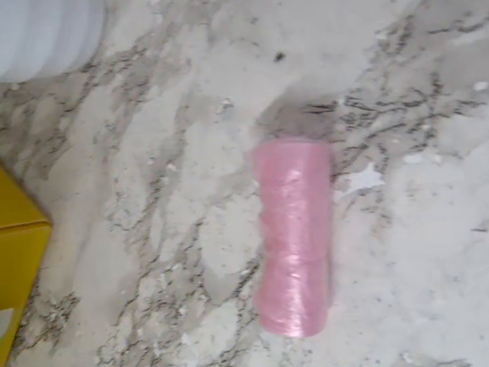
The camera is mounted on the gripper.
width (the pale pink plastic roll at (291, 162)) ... 1.4 inches
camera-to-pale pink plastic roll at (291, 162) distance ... 9.2 inches
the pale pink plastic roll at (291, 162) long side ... 4.0 inches
